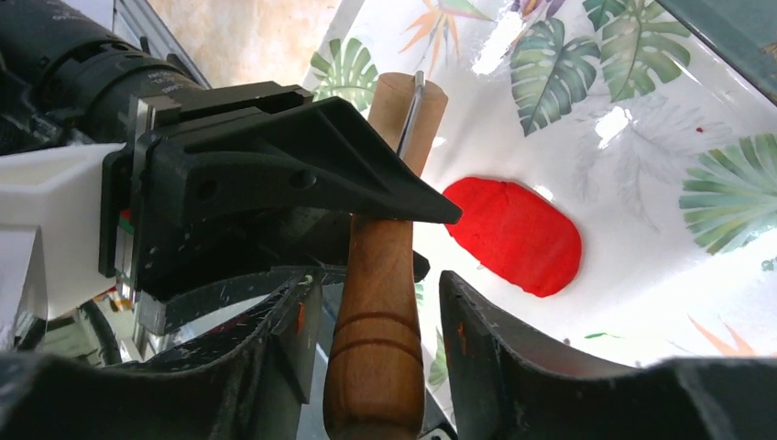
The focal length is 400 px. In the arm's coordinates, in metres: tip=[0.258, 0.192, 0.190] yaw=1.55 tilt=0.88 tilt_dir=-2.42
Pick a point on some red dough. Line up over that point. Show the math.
Red dough: at (516, 234)
Going straight down, the gripper lands at: (378, 277)
Offset right in the picture ≈ -0.012 m, ignoring height (the point only appears right of the landing spot because of the viewpoint)
Offset up in the picture ≈ -0.026 m, ignoring height (the point only appears above the landing spot because of the viewpoint)
Picture right, in the arm's axes = (cos(yaw), sin(yaw)) = (cos(1.55), sin(1.55)) = (0.021, 1.000)
Picture up, in the arm's axes = (-sin(yaw), cos(yaw)) = (-1.000, 0.021)
Move = offset right × picture right + offset up × picture up = -0.012 × (0.021, 1.000) + (-0.026) × (-1.000, 0.021) = (0.026, -0.013) m
New position = tip + move = (0.258, 0.192) + (0.026, -0.013) = (0.284, 0.179) m
Distance to move = √(0.026² + (-0.013)²) = 0.029 m
Lined up before the move (within 0.02 m)? 0.029 ≥ 0.02, so no
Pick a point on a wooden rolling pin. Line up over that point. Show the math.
Wooden rolling pin: at (373, 387)
Going straight down, the gripper lands at: (378, 277)
Offset right in the picture ≈ 0.029 m
Offset up in the picture ≈ -0.012 m
Picture right, in the arm's axes = (cos(yaw), sin(yaw)) = (cos(1.55), sin(1.55)) = (0.021, 1.000)
Picture up, in the arm's axes = (-sin(yaw), cos(yaw)) = (-1.000, 0.021)
Move = offset right × picture right + offset up × picture up = 0.029 × (0.021, 1.000) + (-0.012) × (-1.000, 0.021) = (0.013, 0.029) m
New position = tip + move = (0.258, 0.192) + (0.013, 0.029) = (0.271, 0.221) m
Distance to move = √(0.013² + 0.029²) = 0.032 m
Lined up before the move (within 0.02 m)? 0.032 ≥ 0.02, so no
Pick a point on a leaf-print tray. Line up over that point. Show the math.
Leaf-print tray: at (603, 114)
Going straight down, the gripper lands at: (378, 277)
Offset right in the picture ≈ 0.036 m
Offset up in the picture ≈ 0.061 m
Picture right, in the arm's axes = (cos(yaw), sin(yaw)) = (cos(1.55), sin(1.55)) = (0.021, 1.000)
Picture up, in the arm's axes = (-sin(yaw), cos(yaw)) = (-1.000, 0.021)
Move = offset right × picture right + offset up × picture up = 0.036 × (0.021, 1.000) + 0.061 × (-1.000, 0.021) = (-0.060, 0.037) m
New position = tip + move = (0.258, 0.192) + (-0.060, 0.037) = (0.198, 0.229) m
Distance to move = √((-0.060)² + 0.037²) = 0.070 m
Lined up before the move (within 0.02 m)? 0.070 ≥ 0.02, so no
